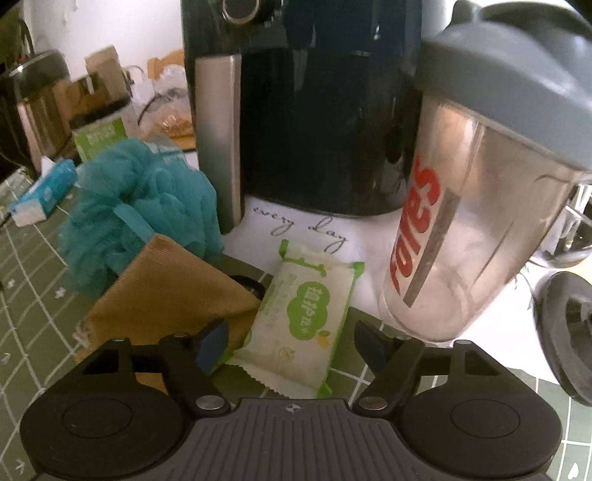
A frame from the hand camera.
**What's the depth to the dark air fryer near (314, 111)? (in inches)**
6.7 inches.

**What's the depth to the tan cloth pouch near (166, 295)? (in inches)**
5.3 inches.

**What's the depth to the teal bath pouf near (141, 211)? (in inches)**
5.1 inches.

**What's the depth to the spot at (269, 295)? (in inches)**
6.4 inches.

